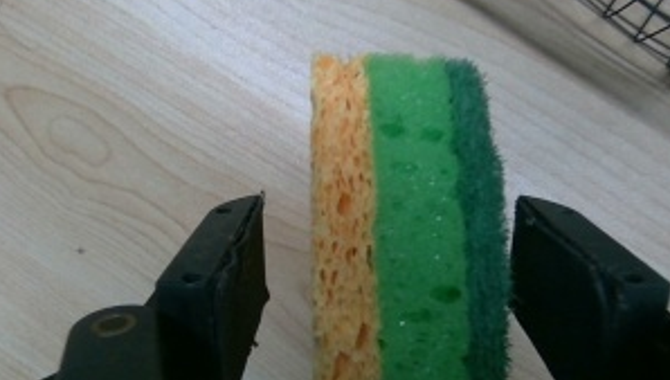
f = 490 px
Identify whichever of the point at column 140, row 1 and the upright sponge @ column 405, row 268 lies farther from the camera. The point at column 140, row 1.
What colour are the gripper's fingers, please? They are black.
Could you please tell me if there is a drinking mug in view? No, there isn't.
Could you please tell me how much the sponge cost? I'm sorry, but I can't tell the sponge's price from a photo.
